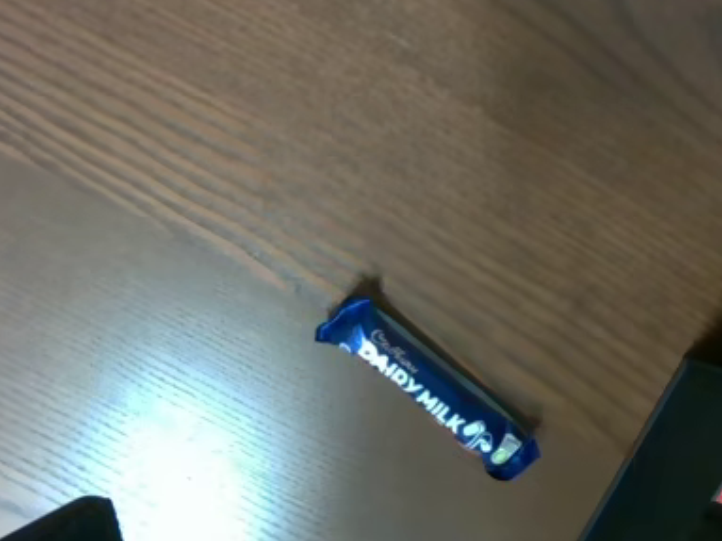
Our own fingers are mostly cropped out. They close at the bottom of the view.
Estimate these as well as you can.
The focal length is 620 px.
Query: how far to the dark blue snack packet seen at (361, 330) from the fingertips
Answer in m.
Result: Distance is 0.240 meters.
